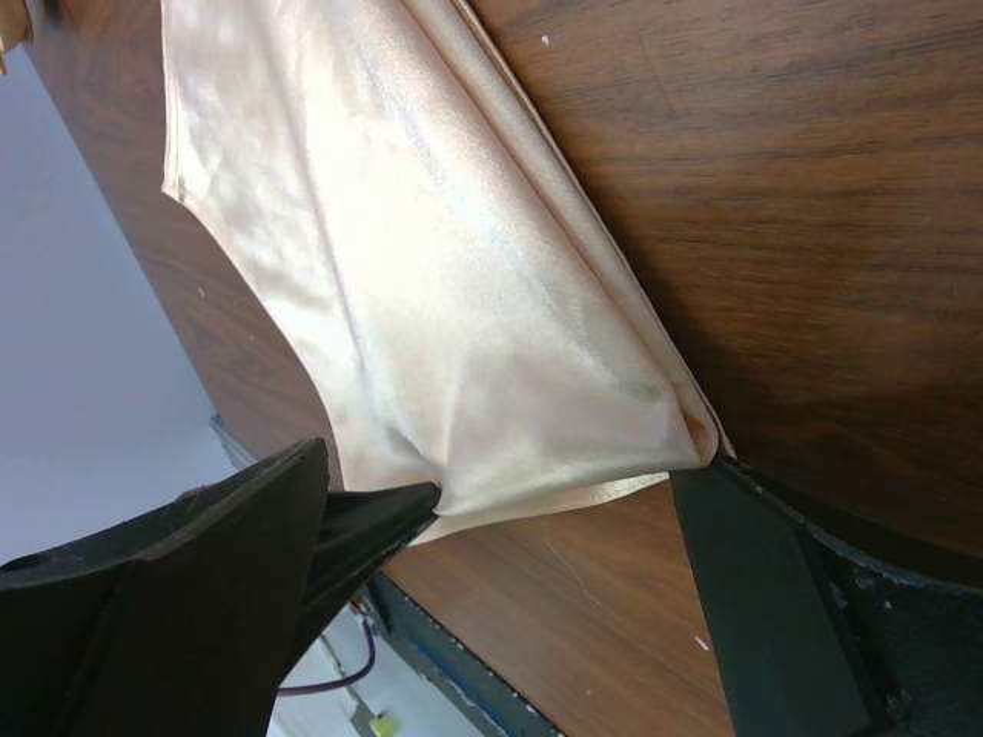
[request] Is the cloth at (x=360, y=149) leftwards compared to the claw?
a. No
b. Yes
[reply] b
